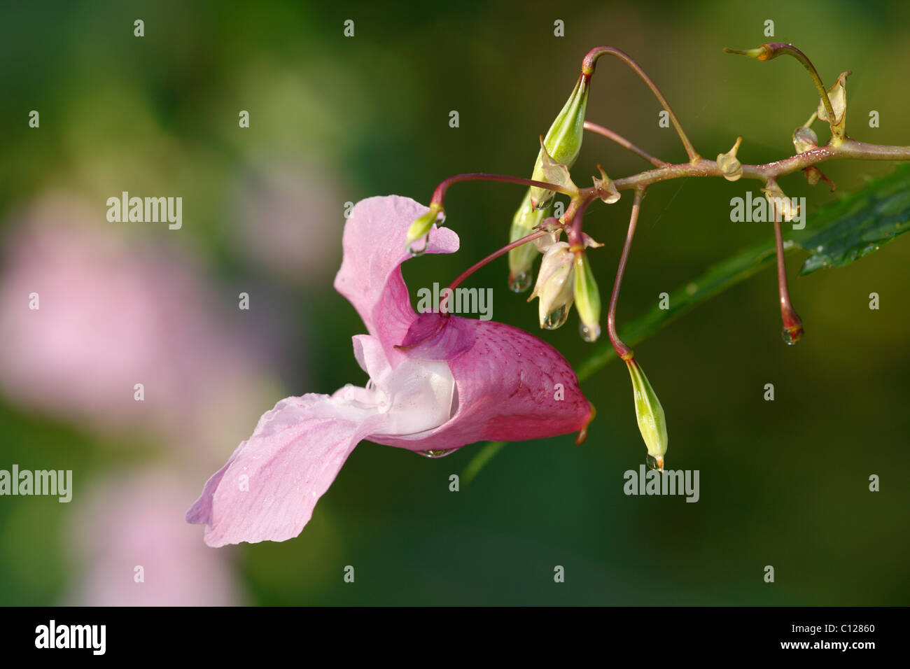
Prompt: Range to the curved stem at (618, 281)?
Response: 116 mm.

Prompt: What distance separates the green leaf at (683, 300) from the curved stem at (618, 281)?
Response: 17 mm.

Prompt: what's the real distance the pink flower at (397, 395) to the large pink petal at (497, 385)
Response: 9 mm.

